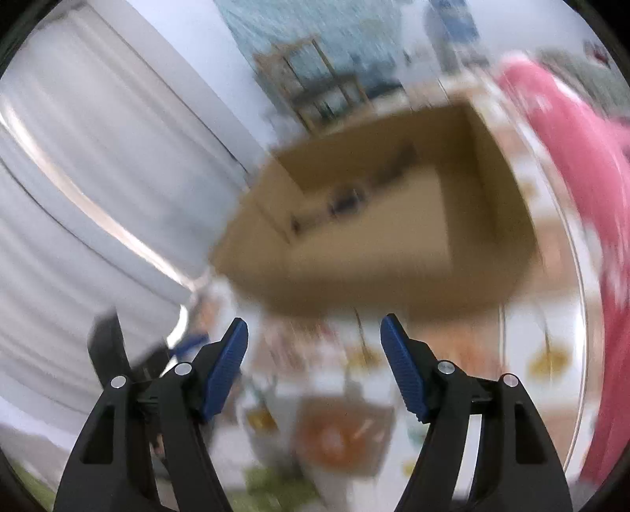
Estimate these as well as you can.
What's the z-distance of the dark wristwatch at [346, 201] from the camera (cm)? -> ~33.7 centimeters
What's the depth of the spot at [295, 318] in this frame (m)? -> ~0.297 meters
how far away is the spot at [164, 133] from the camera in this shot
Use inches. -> ~45.3 inches
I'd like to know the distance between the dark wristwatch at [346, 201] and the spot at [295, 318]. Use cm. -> ~17.7 centimeters
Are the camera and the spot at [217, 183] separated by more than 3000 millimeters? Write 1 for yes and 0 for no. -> 0
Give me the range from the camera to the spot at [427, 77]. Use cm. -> ~124.0 centimeters
